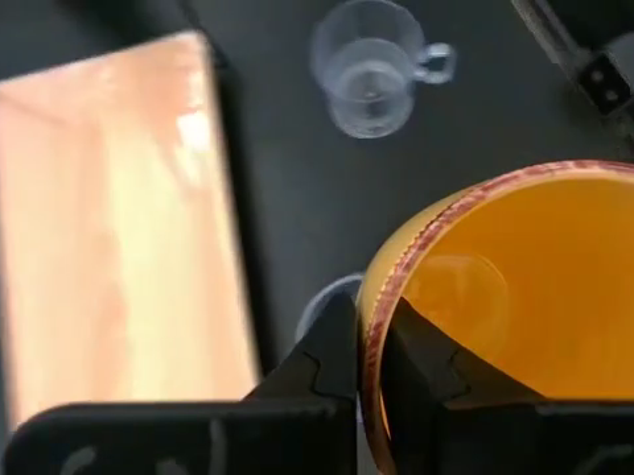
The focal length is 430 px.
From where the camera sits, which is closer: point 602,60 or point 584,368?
point 584,368

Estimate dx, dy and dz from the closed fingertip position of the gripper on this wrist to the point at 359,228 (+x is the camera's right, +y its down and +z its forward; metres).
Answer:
(0.023, -0.027, 0.248)

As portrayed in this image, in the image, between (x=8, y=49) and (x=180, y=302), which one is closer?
(x=180, y=302)

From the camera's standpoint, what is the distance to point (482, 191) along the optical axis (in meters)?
0.084

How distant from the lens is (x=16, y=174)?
1.178 feet

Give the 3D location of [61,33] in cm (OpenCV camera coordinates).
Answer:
(-24.9, -19.9, 42.0)

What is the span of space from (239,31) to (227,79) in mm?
47

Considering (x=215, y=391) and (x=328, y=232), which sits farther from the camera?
(x=328, y=232)

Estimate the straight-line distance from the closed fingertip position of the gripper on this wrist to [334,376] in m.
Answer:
0.047

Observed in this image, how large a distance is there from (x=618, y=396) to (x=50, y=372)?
1.223ft

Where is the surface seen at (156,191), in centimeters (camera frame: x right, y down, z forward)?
(-12.7, -3.6, 34.1)

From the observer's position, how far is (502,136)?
0.348 metres

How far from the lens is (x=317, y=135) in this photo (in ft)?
1.217

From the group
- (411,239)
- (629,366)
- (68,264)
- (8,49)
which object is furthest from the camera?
(8,49)

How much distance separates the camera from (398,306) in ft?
0.314

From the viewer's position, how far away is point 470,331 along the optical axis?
14.5 cm

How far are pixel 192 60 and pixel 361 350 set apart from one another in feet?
1.081

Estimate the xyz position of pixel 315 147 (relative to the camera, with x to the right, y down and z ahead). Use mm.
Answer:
(-2, -78, 370)

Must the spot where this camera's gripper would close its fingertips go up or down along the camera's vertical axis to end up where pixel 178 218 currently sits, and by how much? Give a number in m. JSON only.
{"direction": "up", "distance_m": 0.035}

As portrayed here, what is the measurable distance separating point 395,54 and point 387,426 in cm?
28.0

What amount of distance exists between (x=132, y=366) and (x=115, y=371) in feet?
0.048

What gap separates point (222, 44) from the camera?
394 mm

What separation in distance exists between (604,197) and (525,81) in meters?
0.305

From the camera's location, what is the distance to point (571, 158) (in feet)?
1.112

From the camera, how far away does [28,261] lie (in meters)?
0.350

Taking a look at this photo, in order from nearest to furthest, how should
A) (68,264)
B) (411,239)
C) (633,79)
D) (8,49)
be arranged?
(411,239) < (633,79) < (68,264) < (8,49)

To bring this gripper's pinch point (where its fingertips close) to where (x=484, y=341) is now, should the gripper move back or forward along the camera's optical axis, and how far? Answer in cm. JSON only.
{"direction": "forward", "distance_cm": 3.6}
